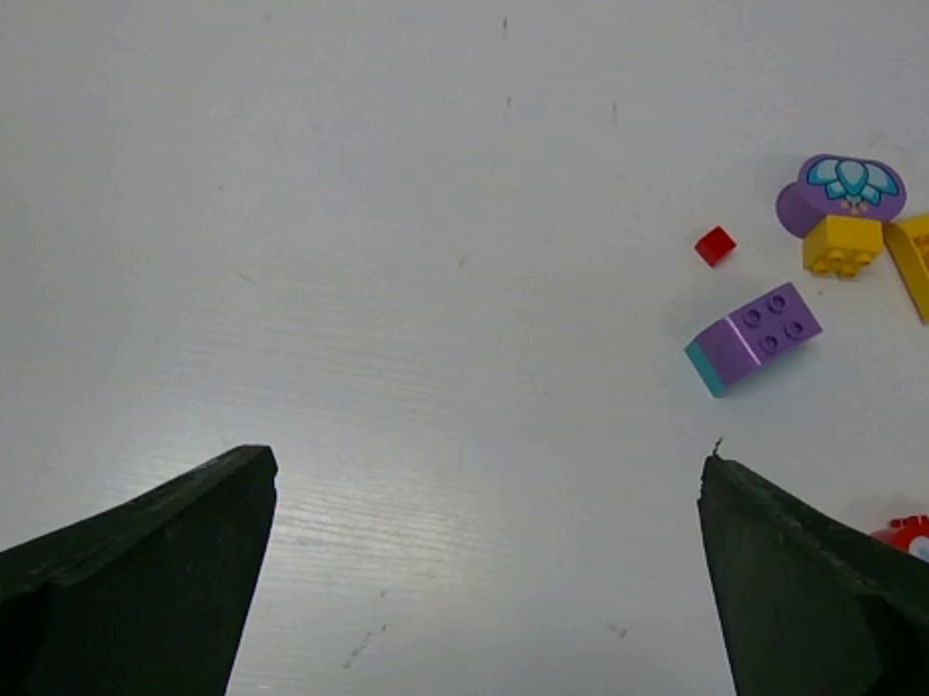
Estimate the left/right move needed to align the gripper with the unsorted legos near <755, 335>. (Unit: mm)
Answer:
126 right
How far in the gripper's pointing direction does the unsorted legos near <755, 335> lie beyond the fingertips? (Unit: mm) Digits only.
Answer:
191
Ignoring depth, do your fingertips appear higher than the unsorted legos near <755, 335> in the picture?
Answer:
no
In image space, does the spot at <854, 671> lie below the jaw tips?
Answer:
yes
